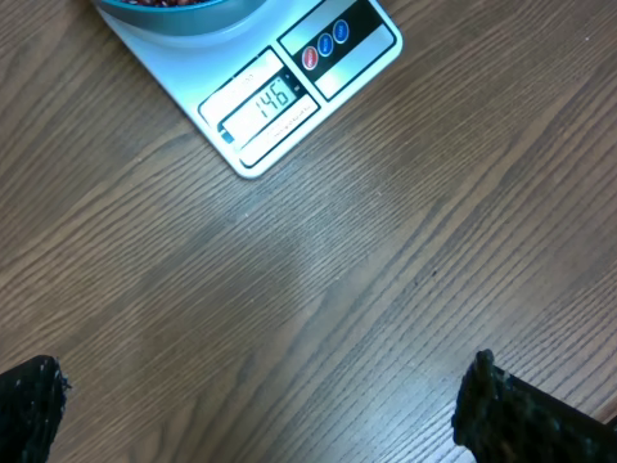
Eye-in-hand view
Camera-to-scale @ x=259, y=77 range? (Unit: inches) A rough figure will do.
~11 in
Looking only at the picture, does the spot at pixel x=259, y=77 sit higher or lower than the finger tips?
higher
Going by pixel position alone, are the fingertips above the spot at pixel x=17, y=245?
no
